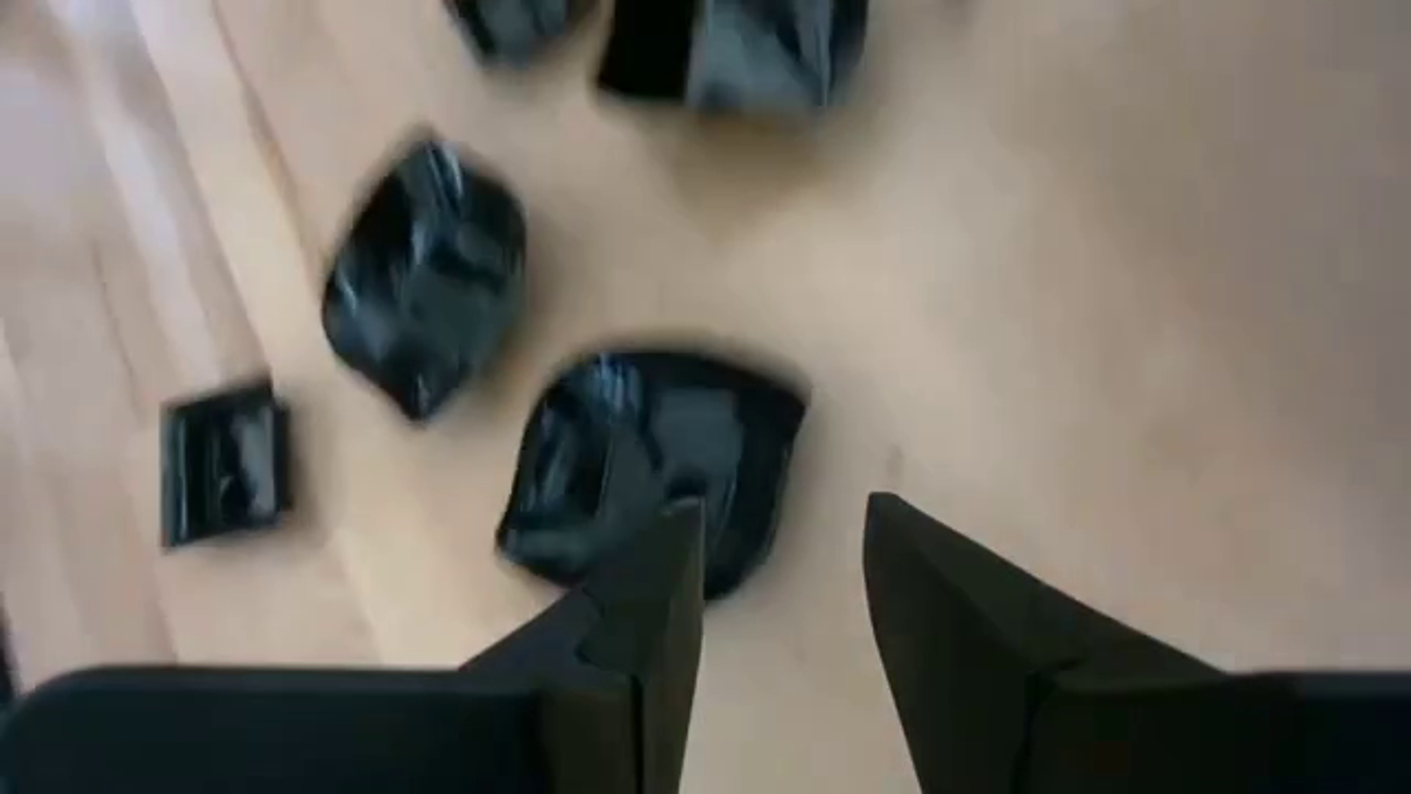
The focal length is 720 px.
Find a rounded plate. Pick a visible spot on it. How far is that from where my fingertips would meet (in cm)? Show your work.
Where the fingertips would meet: pixel (778, 524), depth ~ 10.9 cm
Rounded plate: pixel (653, 462), depth ~ 21.9 cm
Ahead = object depth - fingertip depth = 21.9 - 10.9 = 11.0 cm
Right of the fingertips ~ -2.8 cm
Down from the fingertips ~ 0.0 cm
Total distance = sqrt(ahead**2 + right**2 + down**2) = sqrt(11.0**2 + (-2.8)**2 + 0.0**2) = 11.4 cm
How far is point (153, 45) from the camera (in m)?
0.36
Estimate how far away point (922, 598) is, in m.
0.08
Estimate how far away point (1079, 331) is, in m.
0.21
